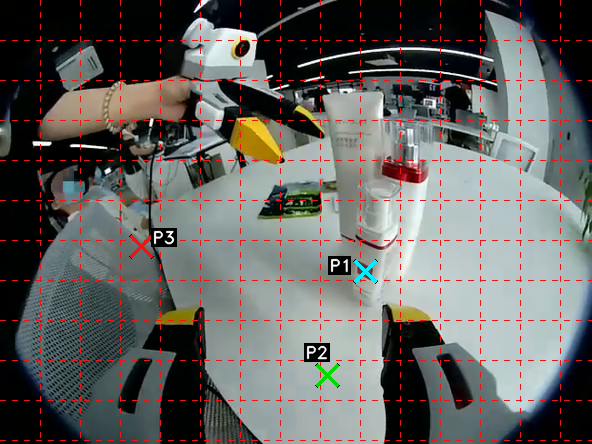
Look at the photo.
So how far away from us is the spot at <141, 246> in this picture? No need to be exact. 30 centimeters
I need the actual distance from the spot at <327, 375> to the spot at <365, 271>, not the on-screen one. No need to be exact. 10 centimeters
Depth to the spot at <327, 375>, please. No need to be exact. 12 centimeters
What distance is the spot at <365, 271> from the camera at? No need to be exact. 15 centimeters
